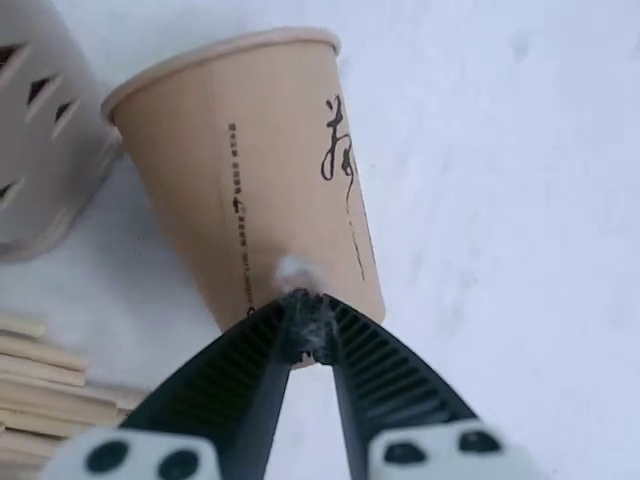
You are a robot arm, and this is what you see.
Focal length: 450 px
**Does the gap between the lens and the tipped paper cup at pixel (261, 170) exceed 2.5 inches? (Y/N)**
Y.

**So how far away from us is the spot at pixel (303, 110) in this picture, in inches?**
Approximately 5.2 inches.

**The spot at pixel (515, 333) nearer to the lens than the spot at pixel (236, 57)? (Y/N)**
N.

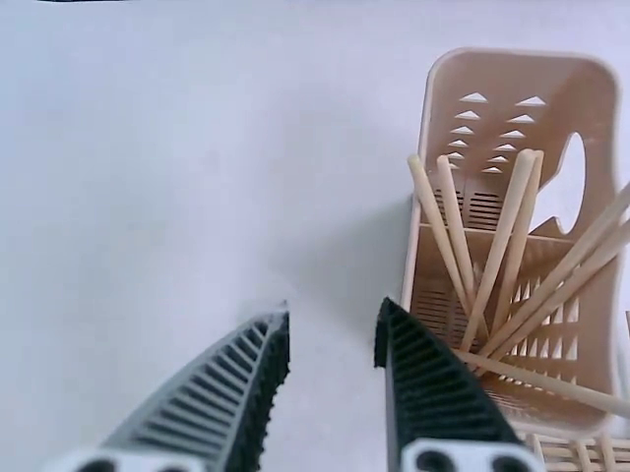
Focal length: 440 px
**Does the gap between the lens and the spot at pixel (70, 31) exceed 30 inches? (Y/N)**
N.

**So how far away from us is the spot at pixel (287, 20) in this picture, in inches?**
Approximately 15.3 inches.

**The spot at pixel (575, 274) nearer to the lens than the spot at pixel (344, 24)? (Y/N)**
Y.

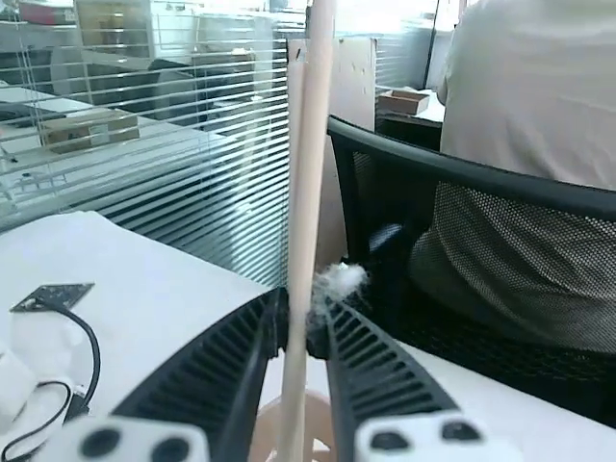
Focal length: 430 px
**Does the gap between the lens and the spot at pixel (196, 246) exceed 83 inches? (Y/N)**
N.

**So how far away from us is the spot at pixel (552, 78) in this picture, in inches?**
Approximately 20.5 inches.

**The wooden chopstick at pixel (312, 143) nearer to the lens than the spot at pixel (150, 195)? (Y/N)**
Y.

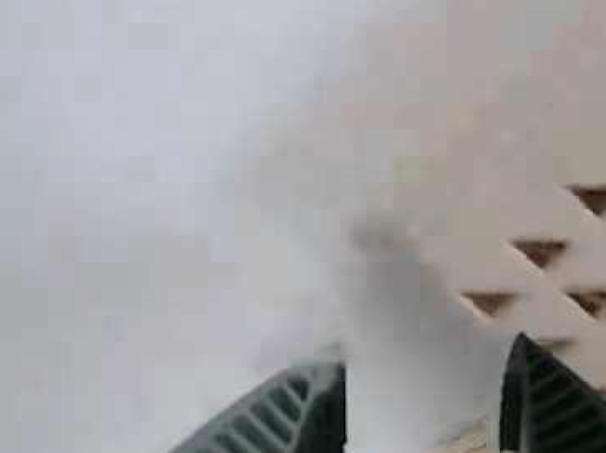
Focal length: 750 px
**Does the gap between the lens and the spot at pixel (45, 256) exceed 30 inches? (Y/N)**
N.

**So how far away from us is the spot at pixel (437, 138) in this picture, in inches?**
Approximately 8.7 inches.

